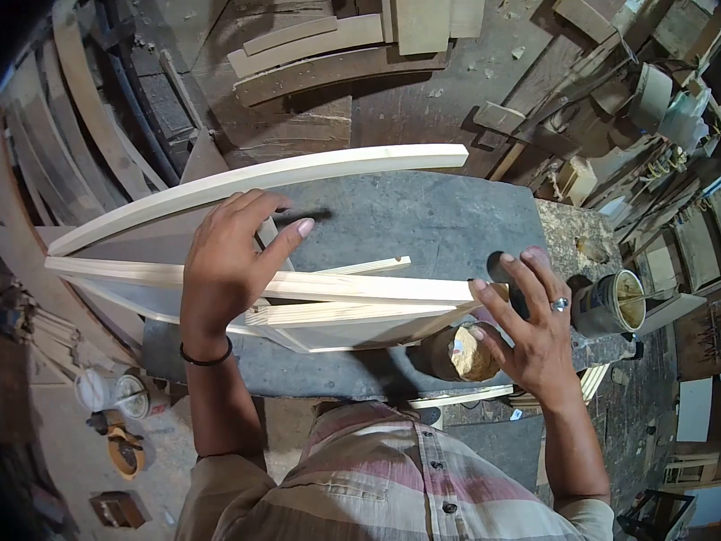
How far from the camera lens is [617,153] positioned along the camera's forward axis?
2.593 ft

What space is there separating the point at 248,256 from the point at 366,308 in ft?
0.39

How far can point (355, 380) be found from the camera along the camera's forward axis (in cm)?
57.8

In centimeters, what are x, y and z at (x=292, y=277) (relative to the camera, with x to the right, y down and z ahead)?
(-6.0, 0.6, 24.4)

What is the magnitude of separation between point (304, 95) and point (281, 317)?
0.73m

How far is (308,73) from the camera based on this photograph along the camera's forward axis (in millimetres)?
556

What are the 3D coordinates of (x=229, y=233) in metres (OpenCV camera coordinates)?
(-0.103, -0.029, 0.202)

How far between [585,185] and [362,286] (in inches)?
45.02

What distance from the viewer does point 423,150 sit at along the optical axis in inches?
12.34

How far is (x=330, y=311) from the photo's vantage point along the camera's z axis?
264 mm

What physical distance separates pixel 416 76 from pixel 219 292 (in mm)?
759

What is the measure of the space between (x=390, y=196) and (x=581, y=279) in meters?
0.66

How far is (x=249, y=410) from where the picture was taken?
10.82 inches

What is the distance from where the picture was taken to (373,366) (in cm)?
99.6

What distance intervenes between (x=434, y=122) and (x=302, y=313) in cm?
86.2

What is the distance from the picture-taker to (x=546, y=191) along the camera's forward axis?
1010 mm

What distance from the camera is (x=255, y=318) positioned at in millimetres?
257

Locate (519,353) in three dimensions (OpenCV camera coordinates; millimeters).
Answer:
(151, 80, 230)
